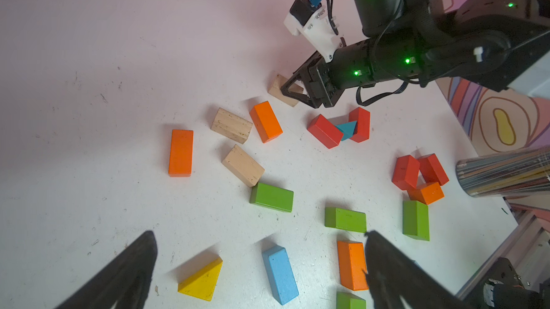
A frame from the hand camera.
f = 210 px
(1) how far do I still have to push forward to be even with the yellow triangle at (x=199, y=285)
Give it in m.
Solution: 0.081 meters forward.
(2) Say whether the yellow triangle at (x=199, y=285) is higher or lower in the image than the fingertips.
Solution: The yellow triangle at (x=199, y=285) is lower in the image.
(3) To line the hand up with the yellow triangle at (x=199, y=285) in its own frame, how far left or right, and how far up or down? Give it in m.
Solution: Move 0.071 meters left and 0.189 meters down.
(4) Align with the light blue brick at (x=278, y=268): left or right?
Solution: My answer: right.
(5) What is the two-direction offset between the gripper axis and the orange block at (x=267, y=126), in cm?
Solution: You'd move 1.7 centimeters right and 7.5 centimeters down.
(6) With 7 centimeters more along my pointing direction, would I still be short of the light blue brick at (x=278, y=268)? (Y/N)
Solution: Y
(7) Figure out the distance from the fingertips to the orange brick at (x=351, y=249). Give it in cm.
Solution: That's about 30.4 centimeters.
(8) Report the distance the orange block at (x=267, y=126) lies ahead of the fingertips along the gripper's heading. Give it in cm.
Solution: 25.2 centimeters.
